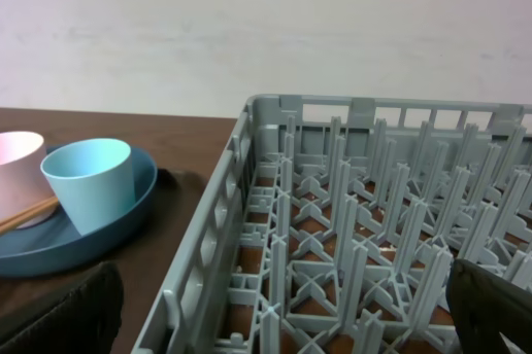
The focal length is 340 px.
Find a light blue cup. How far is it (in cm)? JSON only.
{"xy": [89, 198], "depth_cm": 29.2}
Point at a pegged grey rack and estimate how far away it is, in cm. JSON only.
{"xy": [460, 192], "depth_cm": 32.5}
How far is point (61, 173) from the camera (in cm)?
31.4
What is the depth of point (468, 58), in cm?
52.4
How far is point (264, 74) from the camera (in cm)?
57.2
